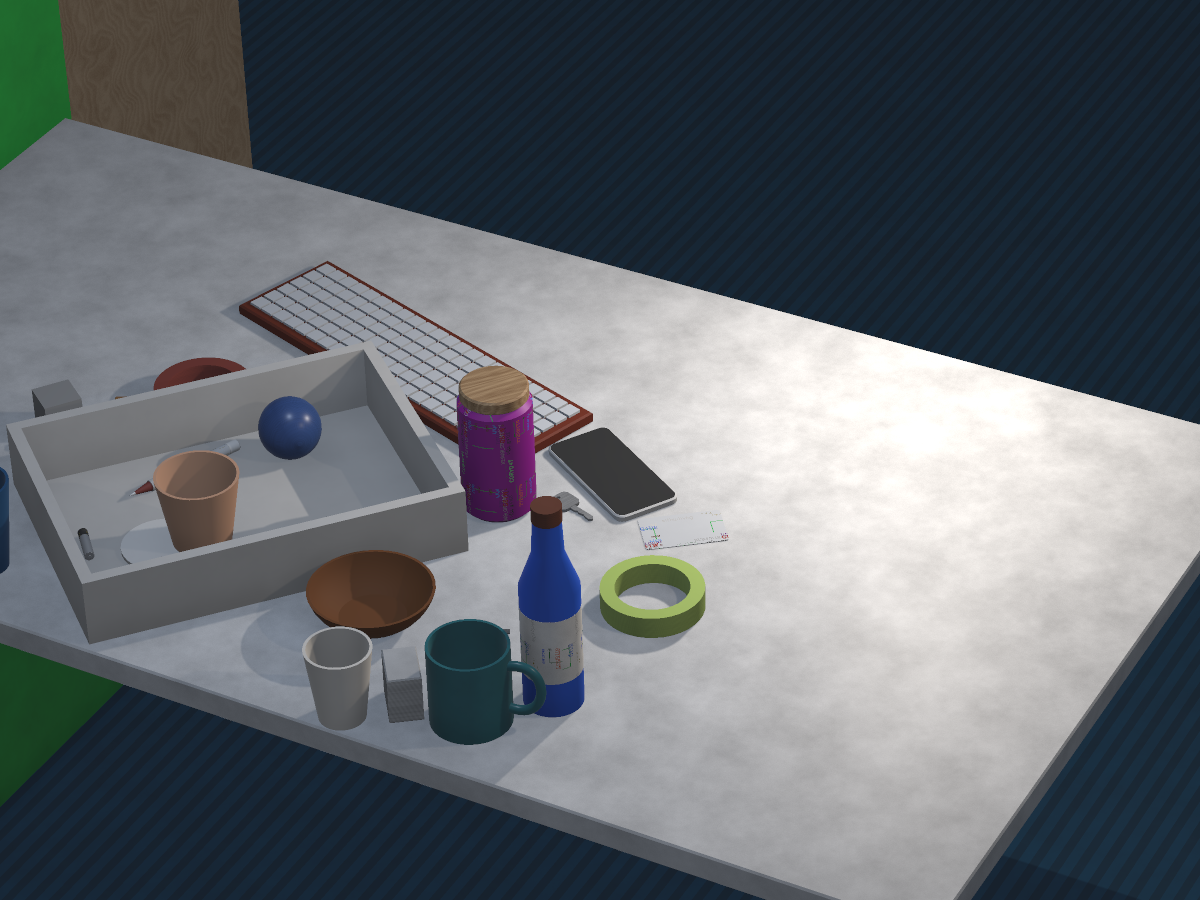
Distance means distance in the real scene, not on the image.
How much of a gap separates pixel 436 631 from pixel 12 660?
1343 mm

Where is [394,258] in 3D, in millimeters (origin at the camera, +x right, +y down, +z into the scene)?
(-233, -217, 4680)

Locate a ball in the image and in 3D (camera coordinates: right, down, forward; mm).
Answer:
[289, 427], at (-324, -23, 4311)

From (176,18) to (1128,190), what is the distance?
149.6 centimetres

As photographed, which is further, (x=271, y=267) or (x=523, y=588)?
(x=271, y=267)

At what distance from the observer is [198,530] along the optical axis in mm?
4183

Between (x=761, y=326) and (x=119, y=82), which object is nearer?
(x=761, y=326)

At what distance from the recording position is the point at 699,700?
13.150 ft

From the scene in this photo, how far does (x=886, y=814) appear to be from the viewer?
386.1cm

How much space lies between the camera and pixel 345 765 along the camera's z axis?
5.29 m

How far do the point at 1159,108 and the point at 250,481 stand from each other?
2.65m

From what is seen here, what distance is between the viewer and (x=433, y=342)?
177.41 inches

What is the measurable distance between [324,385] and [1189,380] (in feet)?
6.33

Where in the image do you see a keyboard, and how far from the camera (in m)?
(403, 344), 4.504 m

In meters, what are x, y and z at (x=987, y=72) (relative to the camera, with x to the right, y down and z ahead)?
(0.627, -0.611, 6.696)

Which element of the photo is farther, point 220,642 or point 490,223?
point 490,223

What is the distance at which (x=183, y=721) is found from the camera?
17.615 feet

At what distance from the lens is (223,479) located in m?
4.22

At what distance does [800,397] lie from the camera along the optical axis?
443.1cm
